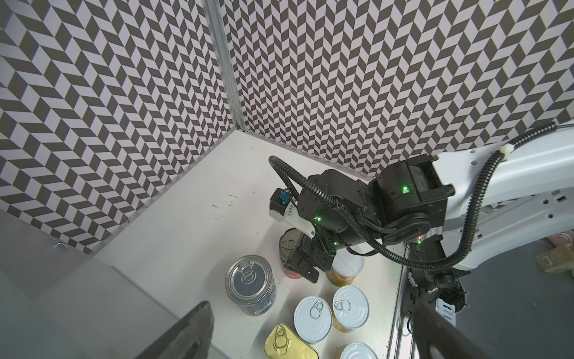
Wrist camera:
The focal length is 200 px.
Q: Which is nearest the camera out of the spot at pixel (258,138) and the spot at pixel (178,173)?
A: spot at pixel (178,173)
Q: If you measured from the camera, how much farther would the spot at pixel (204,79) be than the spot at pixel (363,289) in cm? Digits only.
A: 15.8
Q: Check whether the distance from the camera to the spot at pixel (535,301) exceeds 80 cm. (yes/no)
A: No
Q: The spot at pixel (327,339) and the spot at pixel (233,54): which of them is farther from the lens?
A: spot at pixel (233,54)
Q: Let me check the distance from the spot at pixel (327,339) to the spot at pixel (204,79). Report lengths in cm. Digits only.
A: 77.0
